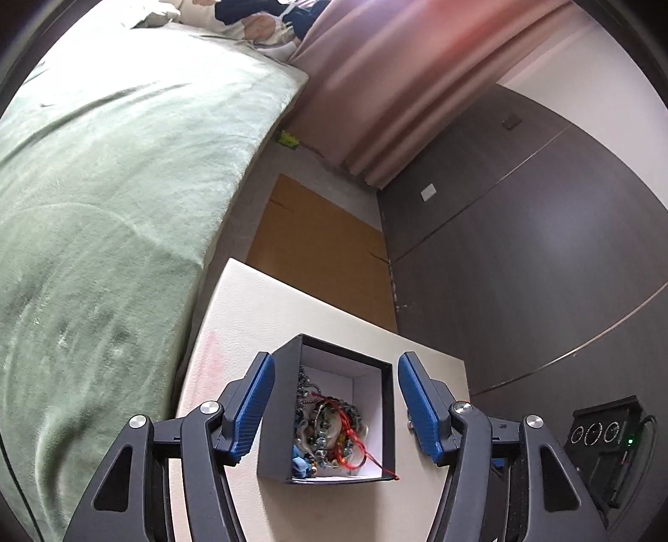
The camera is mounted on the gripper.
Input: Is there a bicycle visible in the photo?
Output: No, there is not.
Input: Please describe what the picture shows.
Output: The picture shows a gripper with blue-padded fingers above a white surface holding an open dark box of beaded and red corded items, beside a bed with a pale green cover, with a pinkish curtain and dark wall panels beyond.
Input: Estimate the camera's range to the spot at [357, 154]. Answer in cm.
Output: approximately 144.3 centimeters
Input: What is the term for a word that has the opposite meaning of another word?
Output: An antonym.
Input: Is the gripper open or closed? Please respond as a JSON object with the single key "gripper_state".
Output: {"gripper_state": "open"}
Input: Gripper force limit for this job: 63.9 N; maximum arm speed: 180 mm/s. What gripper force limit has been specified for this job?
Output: 63.9 N
